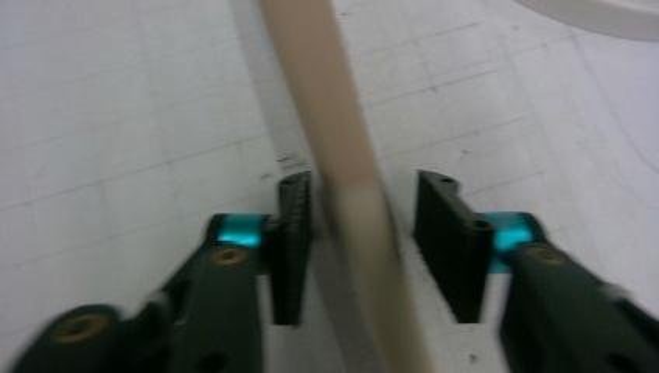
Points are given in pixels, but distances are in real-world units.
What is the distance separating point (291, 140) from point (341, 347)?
68 mm

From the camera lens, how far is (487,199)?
0.358 ft

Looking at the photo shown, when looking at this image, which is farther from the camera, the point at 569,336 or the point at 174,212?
the point at 174,212

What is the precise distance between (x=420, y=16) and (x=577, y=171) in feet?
0.25

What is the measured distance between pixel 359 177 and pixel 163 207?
0.06 m

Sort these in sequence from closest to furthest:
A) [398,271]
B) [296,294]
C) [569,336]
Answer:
1. [569,336]
2. [296,294]
3. [398,271]

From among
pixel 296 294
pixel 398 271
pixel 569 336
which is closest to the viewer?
pixel 569 336

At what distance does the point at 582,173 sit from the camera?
4.33 inches

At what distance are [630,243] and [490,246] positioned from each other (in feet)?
0.24

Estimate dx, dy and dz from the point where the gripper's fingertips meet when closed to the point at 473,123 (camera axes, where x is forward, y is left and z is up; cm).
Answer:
(0.1, -4.0, 3.0)

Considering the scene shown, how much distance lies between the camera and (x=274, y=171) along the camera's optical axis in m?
0.11

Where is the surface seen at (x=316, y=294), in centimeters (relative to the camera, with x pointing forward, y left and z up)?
(10.7, 0.4, -3.4)

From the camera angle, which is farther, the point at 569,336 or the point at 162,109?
the point at 162,109

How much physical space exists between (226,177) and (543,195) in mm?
103

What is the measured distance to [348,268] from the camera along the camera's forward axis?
10.8 centimetres

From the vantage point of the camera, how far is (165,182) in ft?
0.36

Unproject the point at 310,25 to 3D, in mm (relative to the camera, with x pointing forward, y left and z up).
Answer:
(119, 6, 57)

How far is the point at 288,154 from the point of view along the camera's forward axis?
112 mm

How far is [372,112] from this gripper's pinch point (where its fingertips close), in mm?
34

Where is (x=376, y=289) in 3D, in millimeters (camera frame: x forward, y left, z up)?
(101, -15, -31)

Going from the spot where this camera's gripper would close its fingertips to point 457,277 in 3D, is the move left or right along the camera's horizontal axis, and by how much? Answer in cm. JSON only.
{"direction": "right", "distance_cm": 1.9}

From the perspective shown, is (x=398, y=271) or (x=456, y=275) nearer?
(x=456, y=275)

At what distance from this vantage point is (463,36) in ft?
0.39

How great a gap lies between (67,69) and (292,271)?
115 mm

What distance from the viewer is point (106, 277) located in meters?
0.11

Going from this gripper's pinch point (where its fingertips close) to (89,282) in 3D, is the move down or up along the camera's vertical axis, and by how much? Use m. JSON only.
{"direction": "down", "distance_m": 0.022}

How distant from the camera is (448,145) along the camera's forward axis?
11.2 cm
